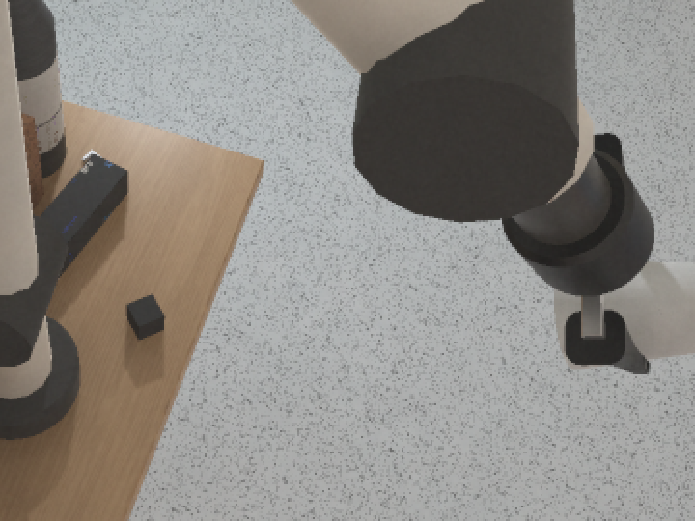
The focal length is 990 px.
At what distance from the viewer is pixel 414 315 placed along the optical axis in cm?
179.8

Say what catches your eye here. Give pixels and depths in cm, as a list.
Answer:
- cube (145, 317): 90.1 cm

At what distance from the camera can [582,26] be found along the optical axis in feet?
7.553

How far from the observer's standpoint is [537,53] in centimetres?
36.4

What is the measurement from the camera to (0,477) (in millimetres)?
825
